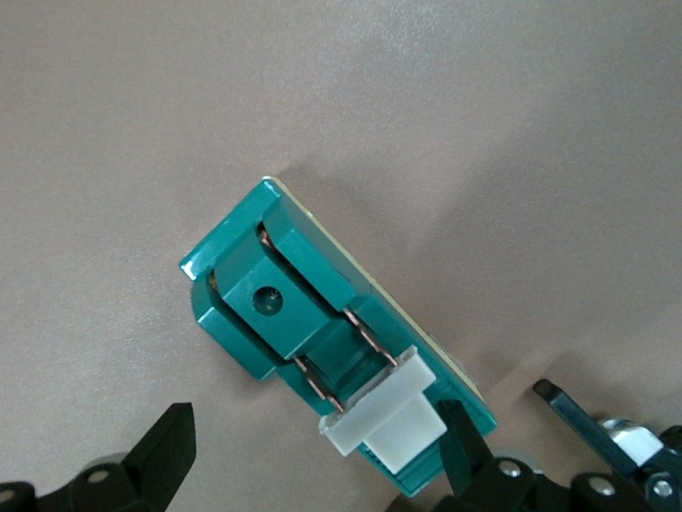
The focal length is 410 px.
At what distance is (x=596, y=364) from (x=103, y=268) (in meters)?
0.21

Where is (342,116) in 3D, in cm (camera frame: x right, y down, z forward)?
(0.0, -5.3, 15.6)

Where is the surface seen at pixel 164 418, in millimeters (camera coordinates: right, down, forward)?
(-59, 53, 135)

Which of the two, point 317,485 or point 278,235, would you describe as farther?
point 317,485

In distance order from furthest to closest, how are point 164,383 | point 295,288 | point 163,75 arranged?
point 164,383, point 163,75, point 295,288

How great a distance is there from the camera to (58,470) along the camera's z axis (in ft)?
0.59

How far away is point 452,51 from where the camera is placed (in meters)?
0.15

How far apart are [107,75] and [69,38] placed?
0.02 meters

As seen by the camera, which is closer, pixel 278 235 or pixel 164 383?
pixel 278 235

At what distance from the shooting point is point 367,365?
13.4cm

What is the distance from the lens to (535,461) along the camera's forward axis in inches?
7.04

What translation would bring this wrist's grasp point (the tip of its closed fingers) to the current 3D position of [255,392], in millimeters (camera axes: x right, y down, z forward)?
(-26, -3, 9)

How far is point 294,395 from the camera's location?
0.569 ft

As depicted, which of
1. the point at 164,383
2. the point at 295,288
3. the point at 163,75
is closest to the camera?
the point at 295,288

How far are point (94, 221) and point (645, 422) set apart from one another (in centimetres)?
24.5

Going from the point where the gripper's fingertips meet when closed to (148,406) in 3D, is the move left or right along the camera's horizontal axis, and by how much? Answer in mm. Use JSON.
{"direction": "left", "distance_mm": 73}

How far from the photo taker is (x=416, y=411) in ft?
0.41

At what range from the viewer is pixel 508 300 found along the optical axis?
168mm

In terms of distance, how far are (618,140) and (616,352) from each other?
0.09m

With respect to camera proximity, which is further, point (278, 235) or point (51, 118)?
point (51, 118)

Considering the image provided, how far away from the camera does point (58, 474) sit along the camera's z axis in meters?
0.18

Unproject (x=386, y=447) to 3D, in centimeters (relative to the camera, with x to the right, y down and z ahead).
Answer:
(1.3, 5.9, 12.7)

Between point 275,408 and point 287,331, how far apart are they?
69 mm

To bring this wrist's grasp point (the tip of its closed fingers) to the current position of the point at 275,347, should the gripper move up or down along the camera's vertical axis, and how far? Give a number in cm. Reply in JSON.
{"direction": "up", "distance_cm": 3.3}

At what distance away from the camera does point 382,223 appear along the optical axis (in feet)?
0.53

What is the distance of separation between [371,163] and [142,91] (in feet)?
0.30

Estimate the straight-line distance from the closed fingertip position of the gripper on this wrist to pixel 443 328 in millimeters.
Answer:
61
